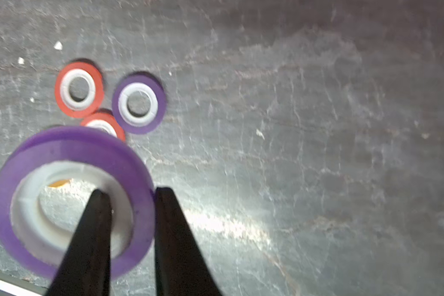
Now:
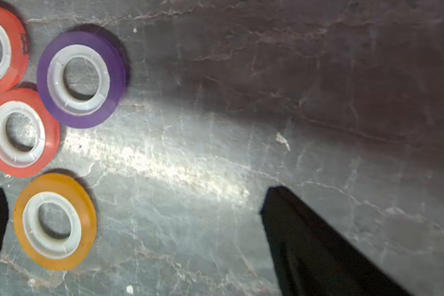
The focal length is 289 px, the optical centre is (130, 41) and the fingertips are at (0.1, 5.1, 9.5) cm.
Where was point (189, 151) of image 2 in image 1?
[206, 145]
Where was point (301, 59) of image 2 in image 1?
[265, 86]
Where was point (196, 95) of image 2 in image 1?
[208, 110]
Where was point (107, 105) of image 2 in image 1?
[156, 119]
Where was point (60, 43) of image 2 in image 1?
[125, 82]
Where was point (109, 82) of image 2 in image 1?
[157, 105]
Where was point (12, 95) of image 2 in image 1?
[95, 116]
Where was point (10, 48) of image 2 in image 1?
[94, 87]
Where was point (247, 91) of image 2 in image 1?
[237, 106]
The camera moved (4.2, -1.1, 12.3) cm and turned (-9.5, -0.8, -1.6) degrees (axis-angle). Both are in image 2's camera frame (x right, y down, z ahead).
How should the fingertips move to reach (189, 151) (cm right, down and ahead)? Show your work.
Same point in image 1: (206, 145)
Lens distortion: small, but non-square pixels can throw off triangulation
Depth by eye ~ 16.5 cm
Right of the camera ~ 3.4 cm
Down from the camera ~ 5.9 cm
From the fingertips = (right, down, depth) - fingertips = (3.4, 5.9, 16.5) - (0.1, 5.1, 9.5) = (3.3, 0.8, 7.0) cm
Would the fingertips close on that exact spot? no
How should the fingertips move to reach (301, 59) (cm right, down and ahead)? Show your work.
Same point in image 1: (265, 86)
Lens distortion: small
Corrected for the turn = (265, 86) rotated by (9.5, 0.8, 1.6) degrees = (268, 42)
Shift in x = 268 - 301 = -33 px
Pixels from centre = 268 - 130 = 138 px
Depth = (focal length * move right - pixels from centre * move ahead) / shift = (289 * 4.2 - 138 * 12.3) / (-33) = (1213.8 - 1697.4) / (-33) = -483.6 / (-33) = 14.7 cm
Right of the camera = (x - centre x) * depth / focal length = (301 - 130) * 14.7 / 289 = 8.7 cm
Down from the camera = (y - centre y) * depth / focal length = (59 - 41) * 14.7 / 289 = 0.9 cm
From the fingertips = (right, down, depth) - fingertips = (8.7, 0.9, 14.7) - (0.1, 5.1, 9.5) = (8.6, -4.2, 5.2) cm
Would the fingertips close on that exact spot? no
